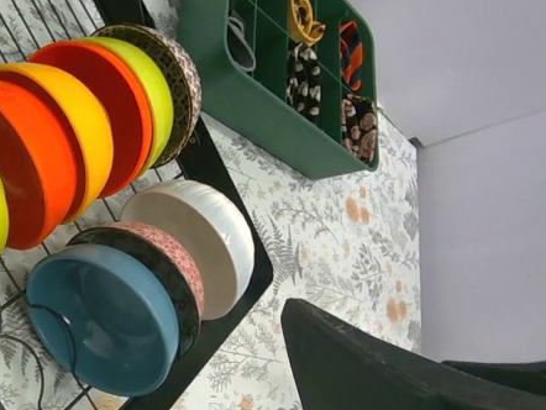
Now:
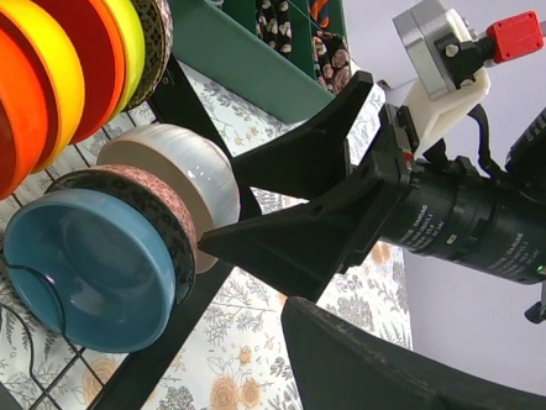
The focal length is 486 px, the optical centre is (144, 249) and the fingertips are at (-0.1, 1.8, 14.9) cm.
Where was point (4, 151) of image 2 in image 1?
[35, 205]
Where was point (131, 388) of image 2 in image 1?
out of view
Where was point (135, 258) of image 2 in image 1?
[141, 311]
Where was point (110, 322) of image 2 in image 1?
[116, 366]
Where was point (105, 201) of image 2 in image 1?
[119, 258]
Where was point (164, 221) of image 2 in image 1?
[177, 277]
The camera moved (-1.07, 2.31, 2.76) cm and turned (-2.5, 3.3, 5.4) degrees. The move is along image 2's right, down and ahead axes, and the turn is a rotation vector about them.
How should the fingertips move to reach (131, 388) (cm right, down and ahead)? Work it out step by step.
Match in image 1: out of view, so can't triangulate
Depth ≈ 33.3 cm
Right of the camera = (x - centre x) * depth / focal length = (131 - 144) * 33.3 / 486 = -0.9 cm
Down from the camera = (y - centre y) * depth / focal length = (388 - 249) * 33.3 / 486 = 9.5 cm
Offset = (right, down, depth) - fingertips = (-0.9, 9.5, 33.3) - (-0.1, 1.8, 14.9) = (-0.8, 7.7, 18.4) cm
Between the fingers? no
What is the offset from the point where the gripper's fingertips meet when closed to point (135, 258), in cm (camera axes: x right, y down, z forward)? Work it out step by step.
Match in image 1: (141, 311)
Lens distortion: small
Corrected for the turn = (141, 311) rotated by (2.5, -3.3, -5.4) degrees = (118, 291)
Parallax in y = 291 - 258 = 33 px
Pixels from centre = 291 - 249 = 42 px
Depth = (focal length * move down - pixels from centre * move ahead) / parallax = (486 * 2.31 - 42 * 2.76) / 33 = (1122.66 - 115.92) / 33 = 1006.74 / 33 = 30.5 cm
Right of the camera = (x - centre x) * depth / focal length = (135 - 144) * 30.5 / 486 = -0.6 cm
Down from the camera = (y - centre y) * depth / focal length = (258 - 249) * 30.5 / 486 = 0.6 cm
Offset = (right, down, depth) - fingertips = (-0.6, 0.6, 30.5) - (-0.1, 1.8, 14.9) = (-0.5, -1.2, 15.6) cm
Between the fingers? no
